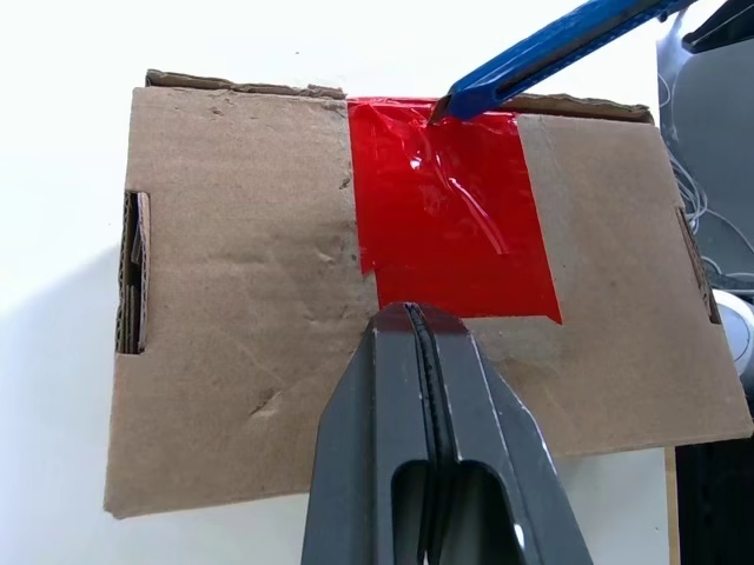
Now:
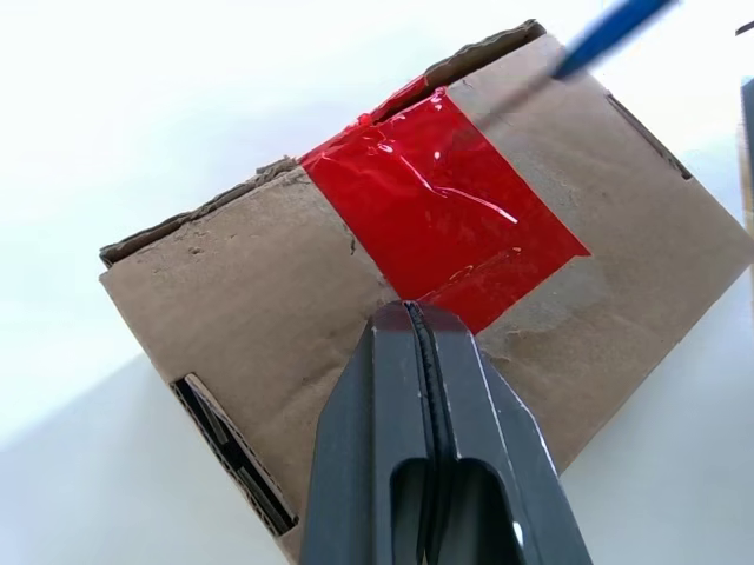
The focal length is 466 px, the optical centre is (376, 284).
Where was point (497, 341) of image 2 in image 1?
hidden
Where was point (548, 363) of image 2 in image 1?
hidden
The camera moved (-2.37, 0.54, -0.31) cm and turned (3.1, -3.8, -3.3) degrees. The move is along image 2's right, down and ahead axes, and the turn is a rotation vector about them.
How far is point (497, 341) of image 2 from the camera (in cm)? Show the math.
Match in image 1: hidden, so can't triangulate
Estimated depth ~ 11.1 cm
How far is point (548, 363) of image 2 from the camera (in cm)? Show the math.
Match in image 1: hidden, so can't triangulate
Estimated depth ~ 11.1 cm
